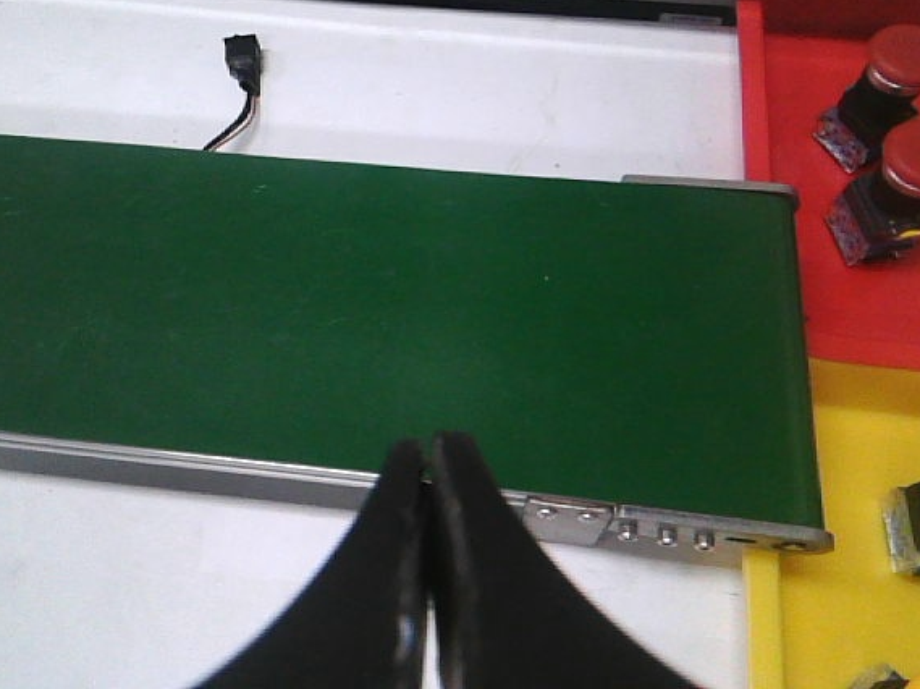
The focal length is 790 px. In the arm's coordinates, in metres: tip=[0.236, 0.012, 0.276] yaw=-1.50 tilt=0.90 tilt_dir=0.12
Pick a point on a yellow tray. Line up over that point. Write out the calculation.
Yellow tray: pixel (831, 615)
Where the gripper would land: (483, 654)
Gap right in the image ≈ 0.147 m
Gap up in the image ≈ 0.019 m
Image right, in the arm's axes = (cos(yaw), sin(yaw)) = (cos(-1.50), sin(-1.50)) = (0.071, -0.997)
Image up, in the arm's axes = (-sin(yaw), cos(yaw)) = (0.997, 0.071)
Move = gap right × image right + gap up × image up = 0.147 × (0.071, -0.997) + 0.019 × (0.997, 0.071) = (0.029, -0.145) m
New position = tip + move = (0.236, 0.012) + (0.029, -0.145) = (0.265, -0.133) m
Length of the move = √(0.029² + (-0.145)²) = 0.148 m
Lined up before moving (within 0.02 m)? 0.148 ≥ 0.02, so no
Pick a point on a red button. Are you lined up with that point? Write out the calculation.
Red button: pixel (907, 54)
Where the gripper would land: (483, 654)
Gap right in the image ≈ 0.218 m
Gap up in the image ≈ 0.256 m
Image right, in the arm's axes = (cos(yaw), sin(yaw)) = (cos(-1.50), sin(-1.50)) = (0.071, -0.997)
Image up, in the arm's axes = (-sin(yaw), cos(yaw)) = (0.997, 0.071)
Move = gap right × image right + gap up × image up = 0.218 × (0.071, -0.997) + 0.256 × (0.997, 0.071) = (0.271, -0.199) m
New position = tip + move = (0.236, 0.012) + (0.271, -0.199) = (0.507, -0.187) m
Length of the move = √(0.271² + (-0.199)²) = 0.336 m
Lined up (within 0.02 m)? 0.336 ≥ 0.02, so no
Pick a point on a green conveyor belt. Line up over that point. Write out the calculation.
Green conveyor belt: pixel (311, 312)
Where the gripper would land: (483, 654)
Gap right in the image ≈ -0.068 m
Gap up in the image ≈ 0.136 m
Image right, in the arm's axes = (cos(yaw), sin(yaw)) = (cos(-1.50), sin(-1.50)) = (0.071, -0.997)
Image up, in the arm's axes = (-sin(yaw), cos(yaw)) = (0.997, 0.071)
Move = gap right × image right + gap up × image up = -0.068 × (0.071, -0.997) + 0.136 × (0.997, 0.071) = (0.131, 0.077) m
New position = tip + move = (0.236, 0.012) + (0.131, 0.077) = (0.367, 0.089) m
Length of the move = √(0.131² + 0.077²) = 0.152 m
Lined up before moving (within 0.02 m)? 0.152 ≥ 0.02, so no
